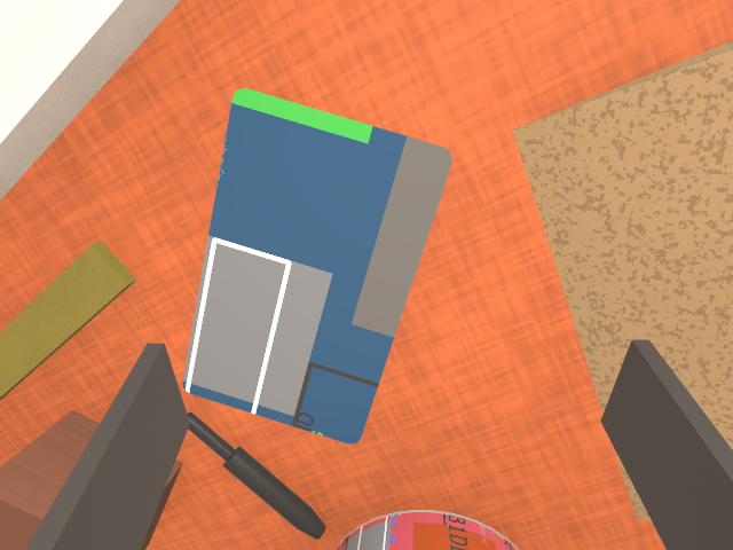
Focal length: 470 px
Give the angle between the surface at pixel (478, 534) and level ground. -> 90°.
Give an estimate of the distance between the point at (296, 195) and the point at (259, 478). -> 83 mm.
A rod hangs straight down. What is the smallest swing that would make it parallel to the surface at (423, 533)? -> 0°.
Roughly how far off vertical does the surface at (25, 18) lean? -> 90°.
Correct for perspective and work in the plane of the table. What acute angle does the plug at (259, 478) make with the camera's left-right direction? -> 44°.
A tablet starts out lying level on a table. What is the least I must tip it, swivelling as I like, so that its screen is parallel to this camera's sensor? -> 18°.
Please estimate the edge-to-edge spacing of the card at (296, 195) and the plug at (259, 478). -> 5 mm.
